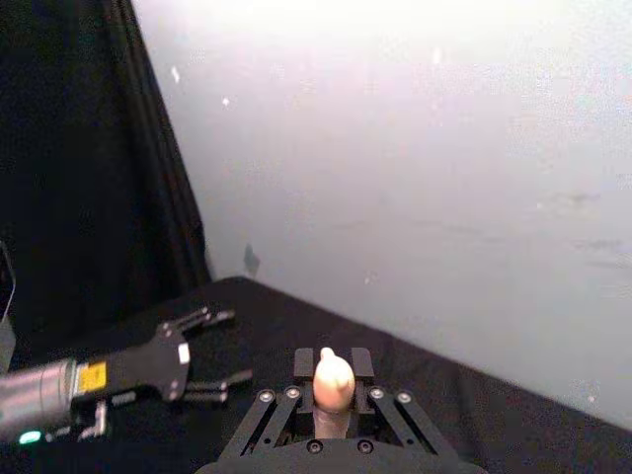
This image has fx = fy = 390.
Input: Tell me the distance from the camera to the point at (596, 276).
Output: Roughly 342 mm
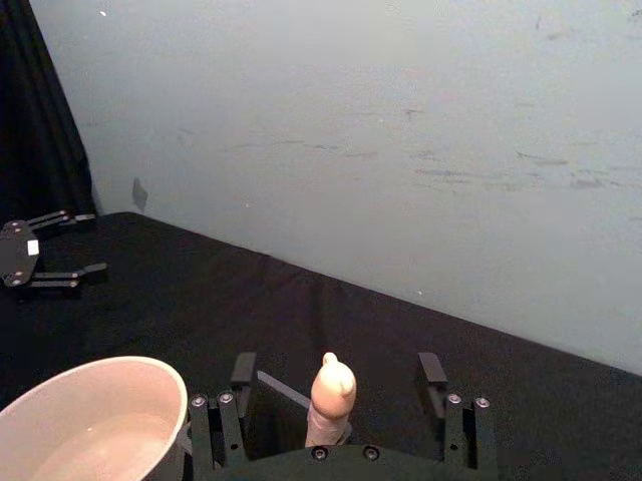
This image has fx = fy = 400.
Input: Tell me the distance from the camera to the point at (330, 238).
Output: Roughly 523 mm
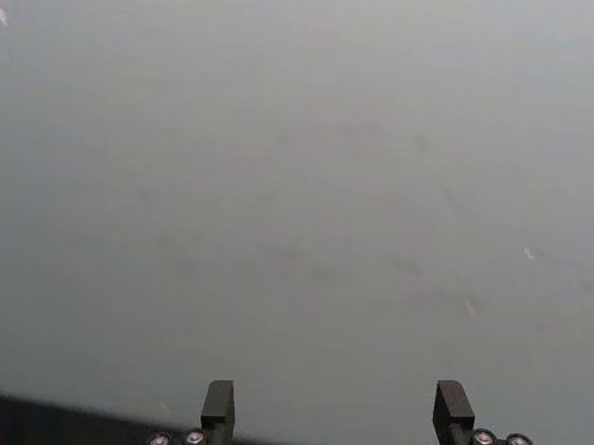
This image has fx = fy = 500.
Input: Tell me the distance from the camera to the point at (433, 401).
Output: Roughly 416 mm
